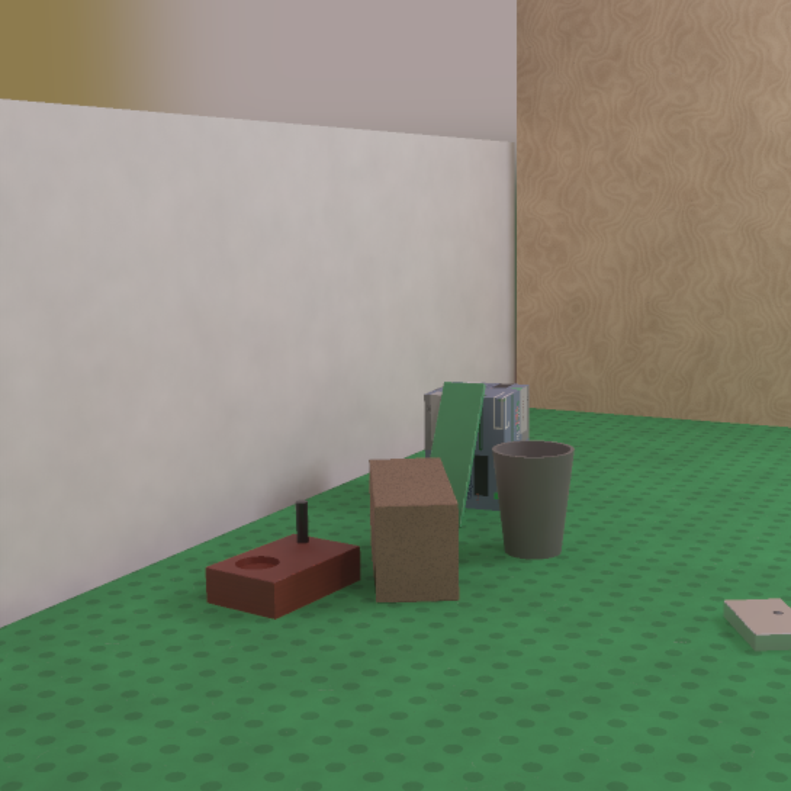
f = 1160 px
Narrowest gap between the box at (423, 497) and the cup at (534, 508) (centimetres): 4.2 cm
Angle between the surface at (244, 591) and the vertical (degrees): 0°
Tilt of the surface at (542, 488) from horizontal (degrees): 83°
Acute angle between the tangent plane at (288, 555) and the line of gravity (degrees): 90°
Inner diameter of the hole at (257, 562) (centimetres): 3.4 cm
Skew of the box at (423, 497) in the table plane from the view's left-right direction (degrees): 87°
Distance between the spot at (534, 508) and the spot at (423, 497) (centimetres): 12.0 cm
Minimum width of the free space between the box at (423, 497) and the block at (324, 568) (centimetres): 1.0 cm
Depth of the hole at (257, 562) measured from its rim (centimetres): 0.6 cm
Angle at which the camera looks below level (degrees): 10°
